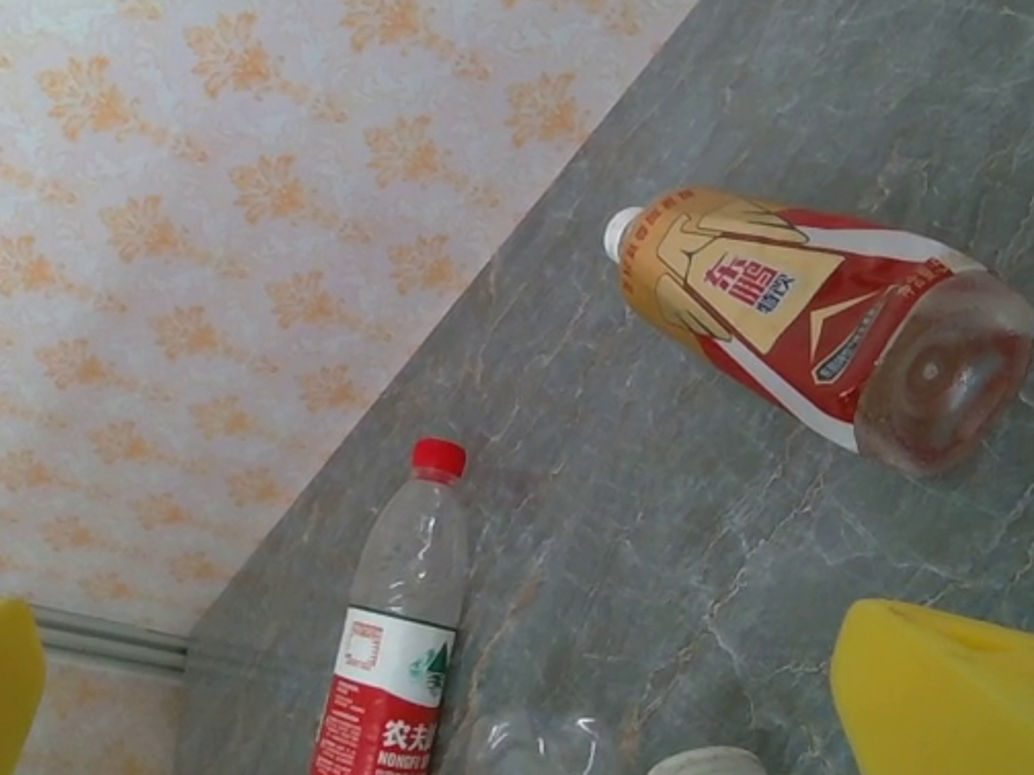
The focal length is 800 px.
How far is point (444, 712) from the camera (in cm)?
43.5
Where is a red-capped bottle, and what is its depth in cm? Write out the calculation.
Location: (374, 743)
Endpoints: (344, 630), (452, 656)
Apparent size = √((452 − 344)² + (656 − 630)²) = 111 px
Physical size ≈ 5.9 cm
Distance from the camera = focal length × physical size ÷ apparent size = 800 × 5.9 ÷ 111 = 42.5 cm
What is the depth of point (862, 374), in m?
0.23
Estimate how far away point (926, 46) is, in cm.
32.8
